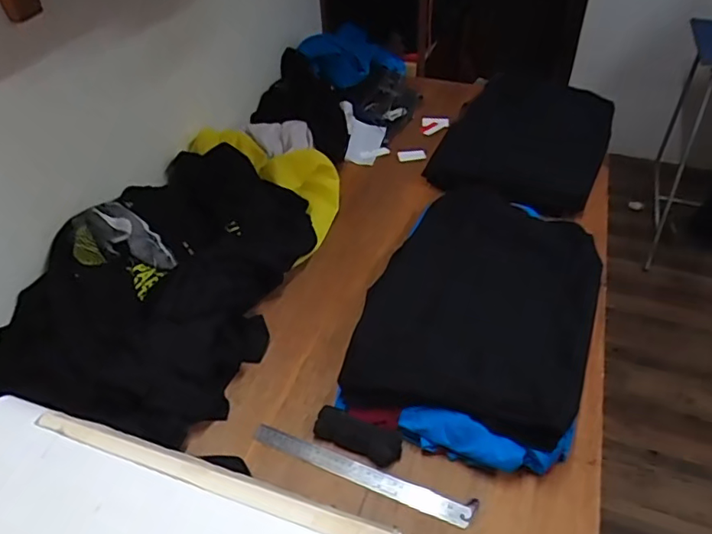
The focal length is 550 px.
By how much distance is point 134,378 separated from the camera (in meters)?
0.789

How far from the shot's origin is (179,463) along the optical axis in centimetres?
61.2

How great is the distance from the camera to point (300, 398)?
0.871 meters

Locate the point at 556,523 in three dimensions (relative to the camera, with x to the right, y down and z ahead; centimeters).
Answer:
(26.5, 33.9, 72.1)

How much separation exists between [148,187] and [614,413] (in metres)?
1.485

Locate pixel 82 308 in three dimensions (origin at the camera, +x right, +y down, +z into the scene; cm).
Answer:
(-42.4, 6.5, 88.5)

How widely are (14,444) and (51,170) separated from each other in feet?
1.730

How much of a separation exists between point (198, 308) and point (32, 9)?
0.473 metres

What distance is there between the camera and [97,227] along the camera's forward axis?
92.9cm

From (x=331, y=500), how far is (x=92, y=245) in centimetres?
54.9

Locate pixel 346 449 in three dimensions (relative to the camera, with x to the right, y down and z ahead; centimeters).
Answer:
(-1.4, 26.3, 79.9)

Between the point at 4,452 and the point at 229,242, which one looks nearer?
the point at 4,452

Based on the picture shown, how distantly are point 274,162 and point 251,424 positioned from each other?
0.547 metres

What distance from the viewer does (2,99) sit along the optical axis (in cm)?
93.6

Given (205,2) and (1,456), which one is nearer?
(1,456)

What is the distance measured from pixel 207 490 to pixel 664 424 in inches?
62.24

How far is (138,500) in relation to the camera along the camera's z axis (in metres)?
0.580

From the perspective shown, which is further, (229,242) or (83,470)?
(229,242)

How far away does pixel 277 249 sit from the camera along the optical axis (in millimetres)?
1090

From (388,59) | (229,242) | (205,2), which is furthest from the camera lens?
(388,59)

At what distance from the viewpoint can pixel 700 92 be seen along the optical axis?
198.6 cm

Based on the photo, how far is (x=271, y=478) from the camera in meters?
0.776

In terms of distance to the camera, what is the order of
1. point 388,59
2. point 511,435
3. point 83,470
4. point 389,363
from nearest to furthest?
point 83,470, point 511,435, point 389,363, point 388,59
